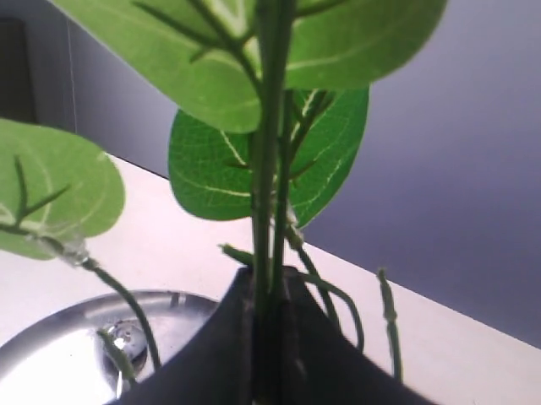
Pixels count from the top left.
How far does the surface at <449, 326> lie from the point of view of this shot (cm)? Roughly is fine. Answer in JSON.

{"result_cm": 48}

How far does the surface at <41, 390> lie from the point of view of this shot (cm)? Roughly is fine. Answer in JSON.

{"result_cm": 34}

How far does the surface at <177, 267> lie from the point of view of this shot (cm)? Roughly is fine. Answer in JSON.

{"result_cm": 52}

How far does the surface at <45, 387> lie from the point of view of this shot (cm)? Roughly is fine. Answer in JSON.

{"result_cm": 34}

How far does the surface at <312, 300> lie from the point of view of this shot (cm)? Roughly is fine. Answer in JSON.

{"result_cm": 10}

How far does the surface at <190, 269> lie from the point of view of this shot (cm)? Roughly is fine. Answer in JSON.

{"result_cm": 52}

